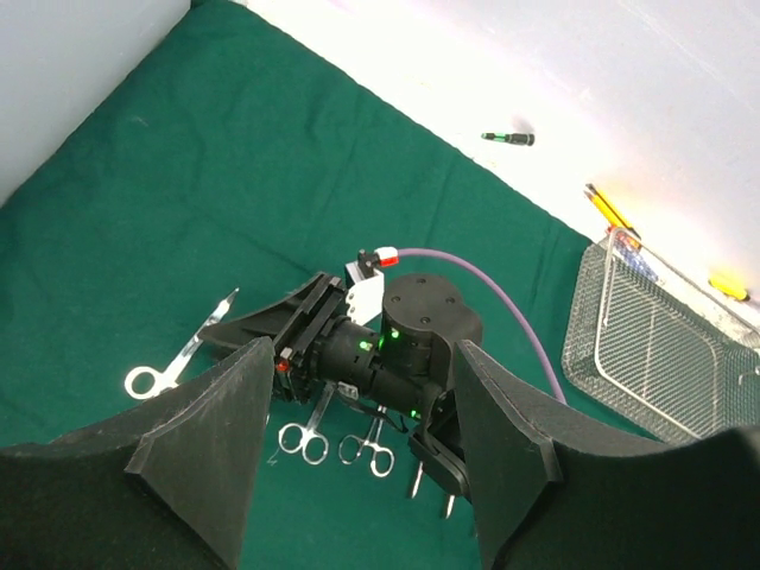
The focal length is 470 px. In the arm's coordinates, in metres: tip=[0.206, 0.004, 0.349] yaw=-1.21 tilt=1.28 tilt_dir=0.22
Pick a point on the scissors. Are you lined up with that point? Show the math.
Scissors: pixel (175, 368)
Going straight down, the gripper lands at: (224, 432)
Gap right in the image ≈ -0.051 m
Gap up in the image ≈ 0.055 m
Image right, in the arm's axes = (cos(yaw), sin(yaw)) = (cos(-1.21), sin(-1.21)) = (0.353, -0.936)
Image up, in the arm's axes = (-sin(yaw), cos(yaw)) = (0.936, 0.353)
Move = gap right * image right + gap up * image up = -0.051 * (0.353, -0.936) + 0.055 * (0.936, 0.353) = (0.033, 0.067) m
New position = tip + move = (0.206, 0.004) + (0.033, 0.067) = (0.239, 0.071) m
Length of the move = sqrt(0.033^2 + 0.067^2) = 0.075 m
Lined up (within 0.02 m)? 0.075 >= 0.02, so no
